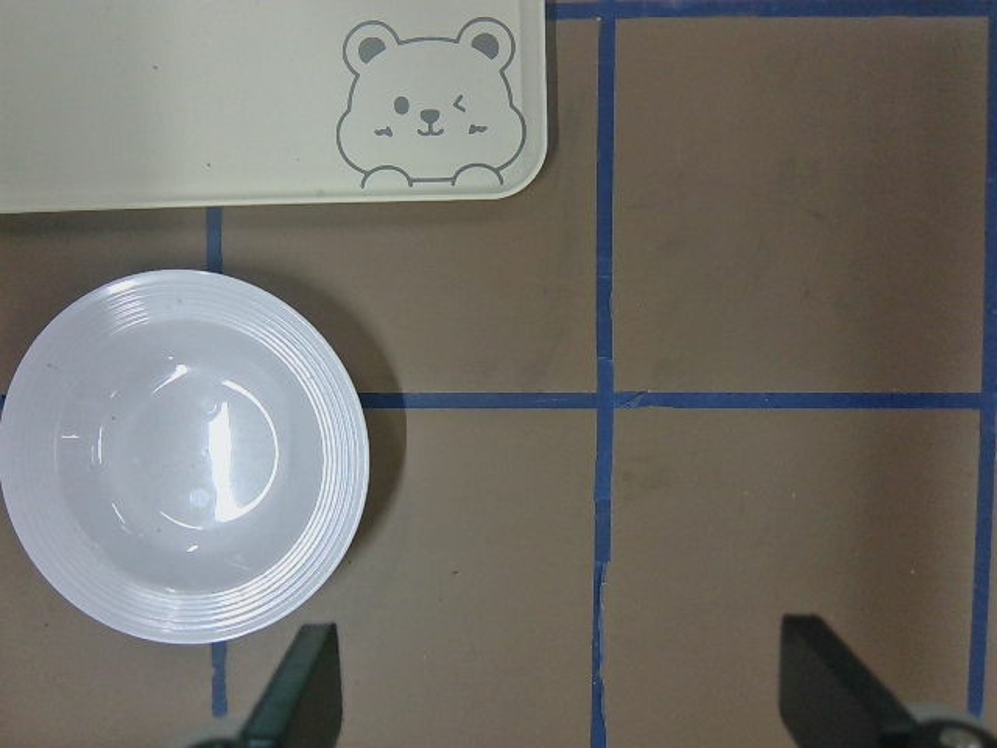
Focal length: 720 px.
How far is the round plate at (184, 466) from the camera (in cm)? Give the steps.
True span ≈ 22.4 cm
Edges: (184, 271), (184, 642)
Span in the image = 642 − 271 = 371 px
Distance = focal length × true span ÷ span in the image = 720 × 22.4 ÷ 371 = 43.5 cm
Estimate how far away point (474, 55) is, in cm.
43.6
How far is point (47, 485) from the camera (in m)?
0.431
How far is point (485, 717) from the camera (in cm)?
46.2
